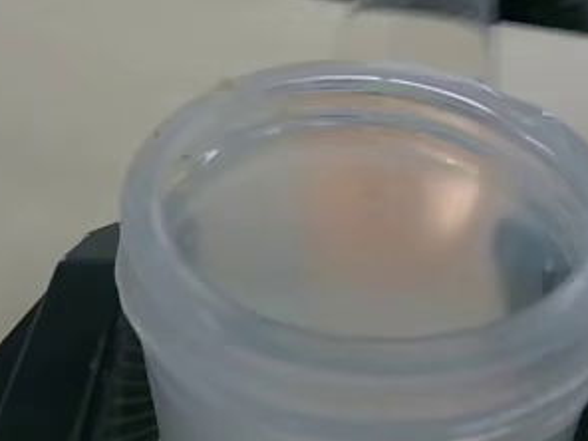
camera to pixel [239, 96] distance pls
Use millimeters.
It's 83 mm away.
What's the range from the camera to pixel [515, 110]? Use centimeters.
Pixel [515, 110] sits about 8.1 cm away.
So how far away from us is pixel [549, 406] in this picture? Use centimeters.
Roughly 6.3 cm from the viewpoint.
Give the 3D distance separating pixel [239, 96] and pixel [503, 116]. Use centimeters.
Straight line: 2.8 cm.
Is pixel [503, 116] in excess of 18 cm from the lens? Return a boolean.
false
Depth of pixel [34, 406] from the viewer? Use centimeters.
I'd estimate 6.1 cm.
